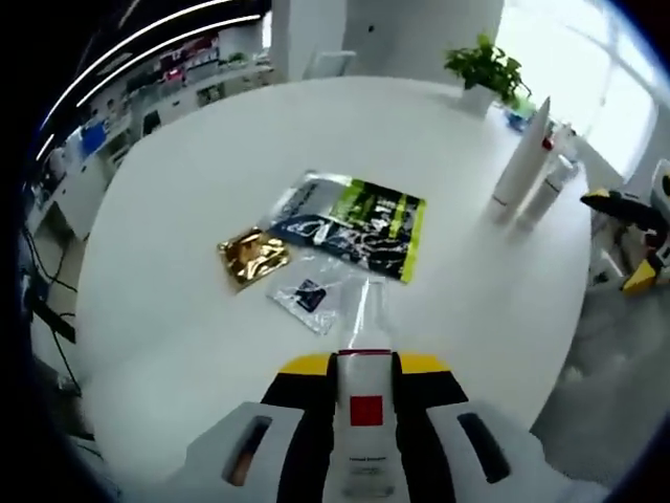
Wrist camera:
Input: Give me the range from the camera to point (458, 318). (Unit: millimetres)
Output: approx. 178 mm
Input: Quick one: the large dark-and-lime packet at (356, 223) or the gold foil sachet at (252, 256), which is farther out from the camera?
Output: the large dark-and-lime packet
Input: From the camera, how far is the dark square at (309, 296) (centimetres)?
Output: approx. 18.0 cm
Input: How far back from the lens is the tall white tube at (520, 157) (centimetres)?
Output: approx. 17.7 cm
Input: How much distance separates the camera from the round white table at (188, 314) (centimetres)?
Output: approx. 15.6 cm
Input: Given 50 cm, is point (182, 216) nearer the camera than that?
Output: yes
